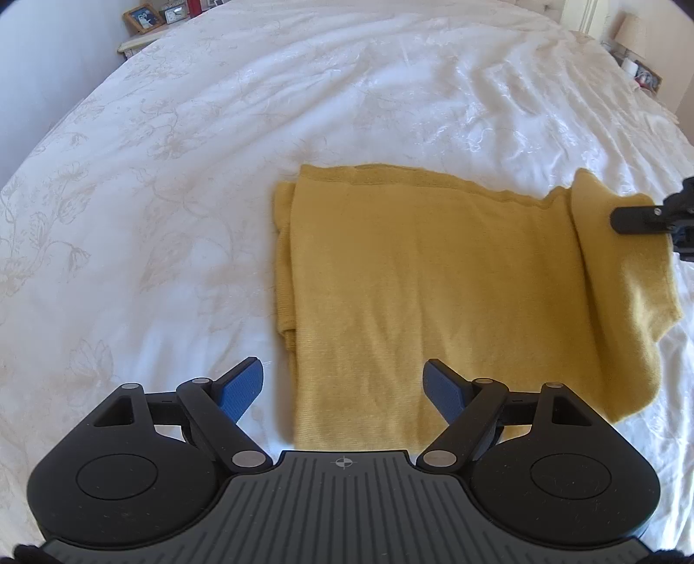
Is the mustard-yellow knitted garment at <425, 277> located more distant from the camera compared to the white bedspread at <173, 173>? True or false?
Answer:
False.
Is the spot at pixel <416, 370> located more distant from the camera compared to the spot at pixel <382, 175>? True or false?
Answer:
False.
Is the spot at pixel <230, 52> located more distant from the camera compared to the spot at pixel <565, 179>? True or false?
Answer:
True.
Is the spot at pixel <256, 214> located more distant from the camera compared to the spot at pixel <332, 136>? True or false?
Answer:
False.
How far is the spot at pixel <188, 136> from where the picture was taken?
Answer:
I'd say 310 millimeters.
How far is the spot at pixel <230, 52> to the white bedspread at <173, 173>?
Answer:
~350 millimeters
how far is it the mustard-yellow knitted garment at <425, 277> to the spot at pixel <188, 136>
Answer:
I get 302 millimeters.
